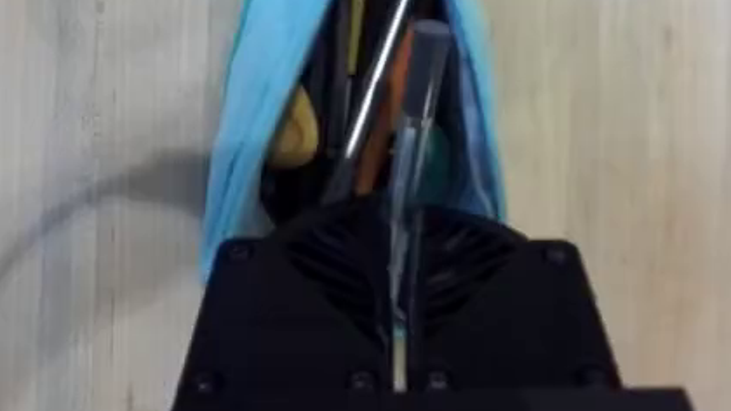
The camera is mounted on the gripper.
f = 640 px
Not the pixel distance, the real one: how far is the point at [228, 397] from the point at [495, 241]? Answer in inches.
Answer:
I'd say 3.0 inches.
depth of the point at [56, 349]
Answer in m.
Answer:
I'd say 0.299 metres.
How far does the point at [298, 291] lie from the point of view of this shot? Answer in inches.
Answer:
The depth is 5.7 inches.
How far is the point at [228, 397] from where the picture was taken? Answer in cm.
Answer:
It's 12.0 centimetres away.
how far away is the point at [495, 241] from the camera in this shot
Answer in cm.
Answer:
About 16.3 centimetres.
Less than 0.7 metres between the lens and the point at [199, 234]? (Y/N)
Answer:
Y
